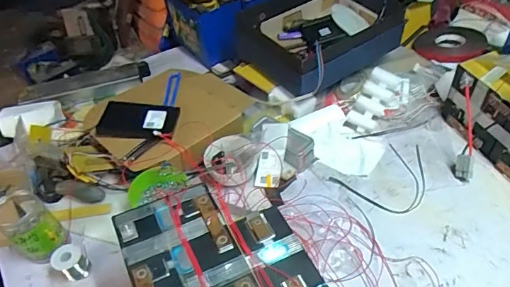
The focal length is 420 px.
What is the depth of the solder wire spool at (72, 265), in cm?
79.2
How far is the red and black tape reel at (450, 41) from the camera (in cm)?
114.6
